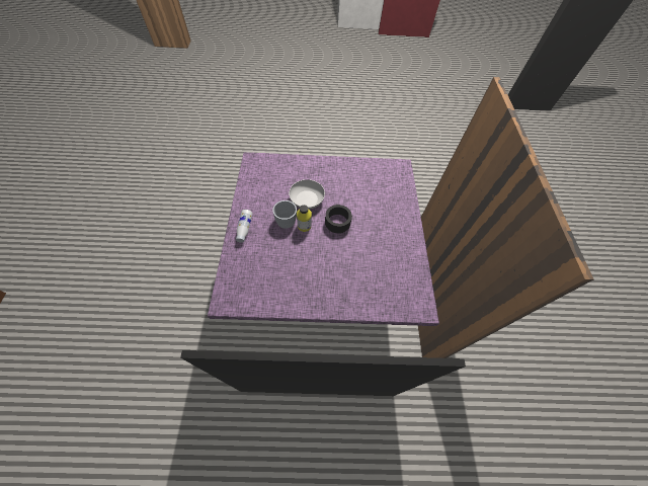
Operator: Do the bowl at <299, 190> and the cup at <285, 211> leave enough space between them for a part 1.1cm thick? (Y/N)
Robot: Y
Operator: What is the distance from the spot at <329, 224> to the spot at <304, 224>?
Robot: 9.4cm
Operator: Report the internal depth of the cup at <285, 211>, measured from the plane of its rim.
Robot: 6.4cm
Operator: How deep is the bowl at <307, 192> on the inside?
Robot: 3.6cm
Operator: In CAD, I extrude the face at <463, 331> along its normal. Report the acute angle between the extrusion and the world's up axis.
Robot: 90 degrees
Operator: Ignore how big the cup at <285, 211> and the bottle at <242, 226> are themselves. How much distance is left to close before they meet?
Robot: 8.7cm
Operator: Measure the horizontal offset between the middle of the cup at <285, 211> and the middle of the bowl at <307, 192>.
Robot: 13.0cm
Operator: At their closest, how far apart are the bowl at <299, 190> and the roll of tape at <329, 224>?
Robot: 4.3cm
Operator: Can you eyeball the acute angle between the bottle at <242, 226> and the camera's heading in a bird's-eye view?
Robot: 1 degree
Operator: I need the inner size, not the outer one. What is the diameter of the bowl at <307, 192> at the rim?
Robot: 13.7cm
